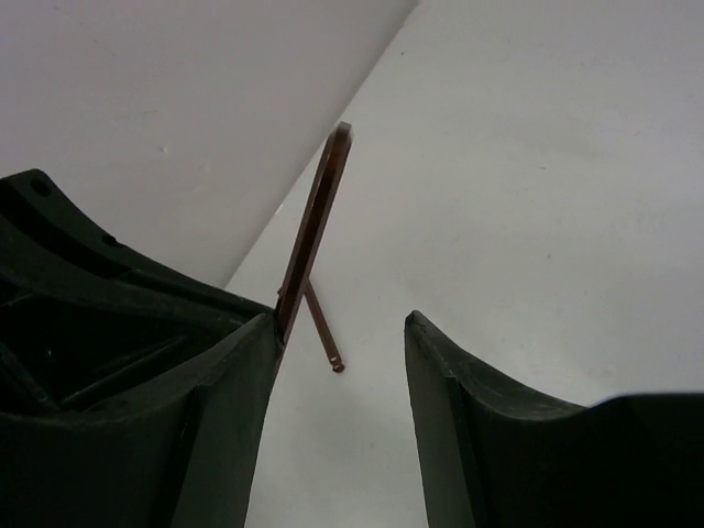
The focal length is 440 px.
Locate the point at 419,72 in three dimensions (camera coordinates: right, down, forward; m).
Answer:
(0.082, -0.245, 0.543)

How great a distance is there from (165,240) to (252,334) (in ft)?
1.916

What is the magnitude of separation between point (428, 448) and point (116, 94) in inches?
24.05

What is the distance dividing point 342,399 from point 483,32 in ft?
1.372

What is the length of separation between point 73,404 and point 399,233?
32.4 centimetres

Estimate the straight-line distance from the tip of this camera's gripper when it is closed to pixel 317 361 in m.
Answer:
0.301

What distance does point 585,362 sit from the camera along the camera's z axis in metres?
0.252

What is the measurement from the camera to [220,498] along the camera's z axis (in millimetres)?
87

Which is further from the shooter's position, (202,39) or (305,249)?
(202,39)

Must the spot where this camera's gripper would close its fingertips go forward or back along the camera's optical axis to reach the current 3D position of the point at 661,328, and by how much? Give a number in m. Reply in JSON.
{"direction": "forward", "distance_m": 0.082}

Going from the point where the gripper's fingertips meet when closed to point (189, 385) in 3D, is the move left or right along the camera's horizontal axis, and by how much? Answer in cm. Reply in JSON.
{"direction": "left", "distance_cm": 2.7}

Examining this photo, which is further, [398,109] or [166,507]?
[398,109]

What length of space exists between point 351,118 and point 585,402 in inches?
19.79

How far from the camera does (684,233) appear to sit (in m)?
0.243

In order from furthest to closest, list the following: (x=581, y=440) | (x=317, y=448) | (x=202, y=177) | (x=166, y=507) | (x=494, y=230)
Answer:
1. (x=202, y=177)
2. (x=317, y=448)
3. (x=494, y=230)
4. (x=166, y=507)
5. (x=581, y=440)

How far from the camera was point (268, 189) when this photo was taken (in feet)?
2.222

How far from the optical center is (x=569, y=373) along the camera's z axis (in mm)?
257

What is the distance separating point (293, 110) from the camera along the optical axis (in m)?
0.645

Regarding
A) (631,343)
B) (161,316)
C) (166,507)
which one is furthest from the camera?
(631,343)

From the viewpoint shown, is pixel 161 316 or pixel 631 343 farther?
pixel 631 343

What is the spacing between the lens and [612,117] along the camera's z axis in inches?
12.24

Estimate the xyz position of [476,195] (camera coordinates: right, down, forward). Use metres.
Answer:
(0.106, -0.062, 0.377)

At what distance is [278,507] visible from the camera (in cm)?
38.8

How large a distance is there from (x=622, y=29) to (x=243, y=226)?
0.531 meters

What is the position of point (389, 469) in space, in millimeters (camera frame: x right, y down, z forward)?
(26, 149, 320)

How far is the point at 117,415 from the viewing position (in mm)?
66

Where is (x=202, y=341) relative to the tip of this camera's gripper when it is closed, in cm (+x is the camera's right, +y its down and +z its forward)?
(-5.2, 0.9, 1.5)
